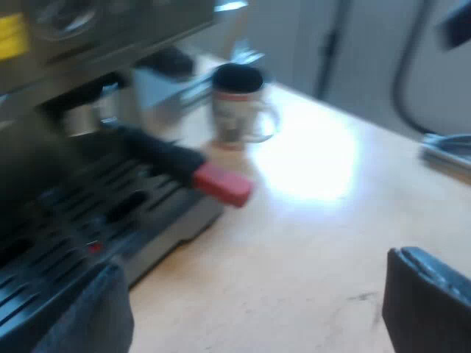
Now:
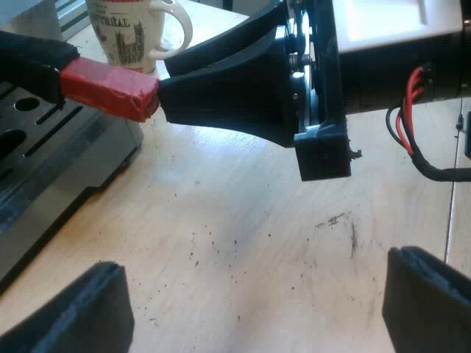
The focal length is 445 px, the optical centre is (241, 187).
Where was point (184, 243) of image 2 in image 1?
[242, 293]
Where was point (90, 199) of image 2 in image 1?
[180, 247]
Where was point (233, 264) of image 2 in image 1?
[276, 317]
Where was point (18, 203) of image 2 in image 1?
[135, 245]
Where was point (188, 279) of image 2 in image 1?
[240, 322]
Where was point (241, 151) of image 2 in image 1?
[300, 226]
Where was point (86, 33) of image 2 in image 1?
[201, 111]
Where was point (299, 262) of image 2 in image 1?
[327, 326]
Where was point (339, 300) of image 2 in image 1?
out of view
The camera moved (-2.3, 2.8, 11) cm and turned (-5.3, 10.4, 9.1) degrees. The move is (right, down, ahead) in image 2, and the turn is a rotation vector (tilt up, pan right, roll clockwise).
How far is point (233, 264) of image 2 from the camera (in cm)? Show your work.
Match in image 1: (276, 317)
Lens distortion: small
Corrected for the turn = (276, 317) rotated by (5.3, -10.4, -9.1) degrees = (212, 273)
Shift in x = 212 - 233 = -21 px
Pixels from centre = 212 - 241 = -29 px
Depth = (focal length * move right - pixels from centre * move ahead) / shift = (445 * (-2.3) - (-29) * 11) / (-21) = (-1023.5 - (-319)) / (-21) = -704.5 / (-21) = 33.5 cm
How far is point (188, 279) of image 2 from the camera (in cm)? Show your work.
Match in image 1: (240, 322)
Lens distortion: small
Corrected for the turn = (240, 322) rotated by (5.3, -10.4, -9.1) degrees = (178, 284)
Shift in x = 178 - 188 = -10 px
Pixels from centre = 178 - 241 = -63 px
Depth = (focal length * move right - pixels from centre * move ahead) / shift = (445 * (-2.3) - (-63) * 11) / (-10) = (-1023.5 - (-693)) / (-10) = -330.5 / (-10) = 33.0 cm
